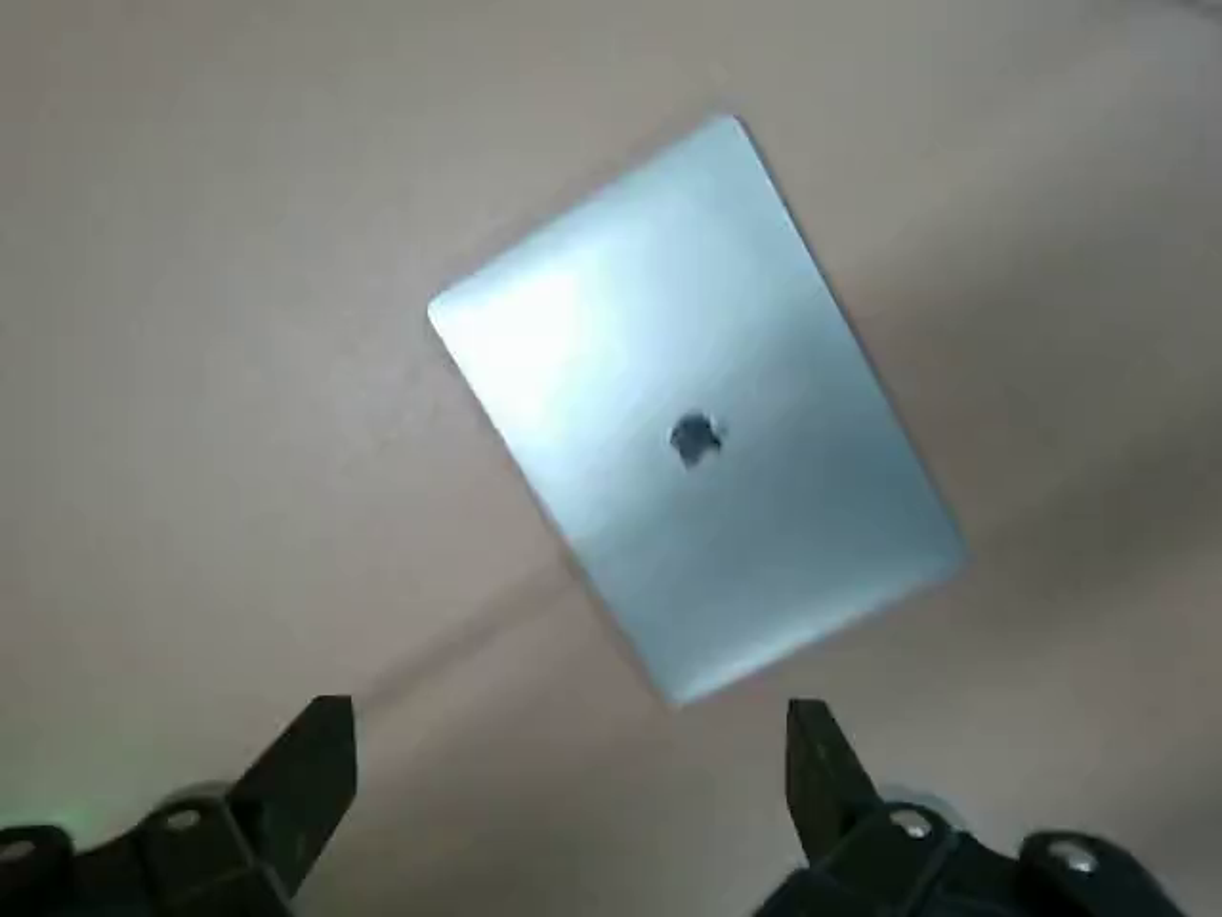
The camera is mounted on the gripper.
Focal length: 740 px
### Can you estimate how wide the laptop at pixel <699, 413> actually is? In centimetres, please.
Roughly 22.2 cm.

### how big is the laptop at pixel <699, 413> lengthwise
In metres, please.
Roughly 0.315 m.

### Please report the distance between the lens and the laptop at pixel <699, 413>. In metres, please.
Roughly 0.464 m.

